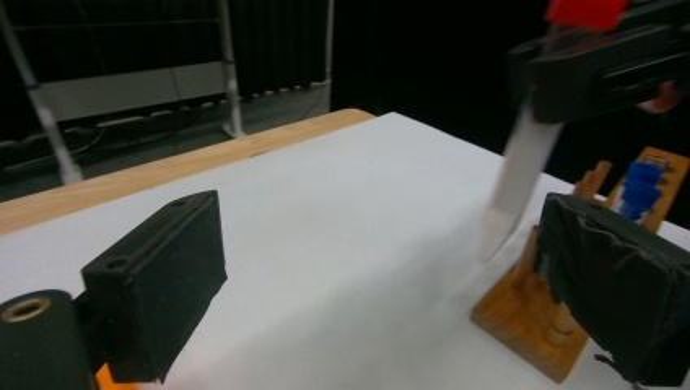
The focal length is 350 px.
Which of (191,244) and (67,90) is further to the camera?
(67,90)

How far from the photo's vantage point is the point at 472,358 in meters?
0.239

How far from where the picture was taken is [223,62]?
5.394 ft

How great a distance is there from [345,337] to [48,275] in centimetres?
23.8

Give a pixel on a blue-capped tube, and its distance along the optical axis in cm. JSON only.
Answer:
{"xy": [640, 187], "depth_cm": 20.2}

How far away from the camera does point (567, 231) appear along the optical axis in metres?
0.081

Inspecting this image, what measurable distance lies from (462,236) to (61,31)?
184.4 centimetres

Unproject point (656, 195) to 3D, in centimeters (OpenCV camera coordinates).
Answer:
(17.7, 0.0, 19.9)

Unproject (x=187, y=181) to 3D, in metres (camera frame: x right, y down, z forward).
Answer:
(-0.177, -0.016, 0.397)

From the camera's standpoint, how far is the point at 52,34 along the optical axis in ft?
4.722

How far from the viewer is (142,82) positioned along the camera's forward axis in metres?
1.506

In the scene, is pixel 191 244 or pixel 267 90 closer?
pixel 191 244

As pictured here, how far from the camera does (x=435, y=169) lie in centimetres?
45.4

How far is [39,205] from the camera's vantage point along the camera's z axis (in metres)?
0.373

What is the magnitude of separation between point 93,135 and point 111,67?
370 mm

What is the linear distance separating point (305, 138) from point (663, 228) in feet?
1.499

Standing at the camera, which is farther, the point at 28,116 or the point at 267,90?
the point at 267,90

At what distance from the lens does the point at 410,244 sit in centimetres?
33.2
